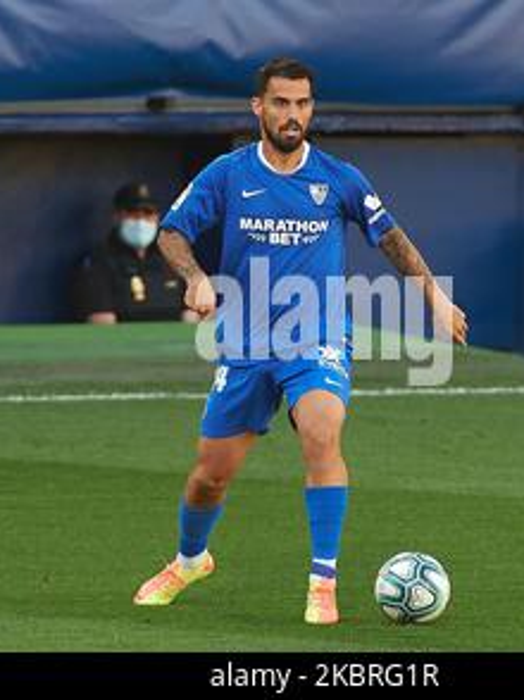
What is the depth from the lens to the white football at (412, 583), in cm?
1188.3
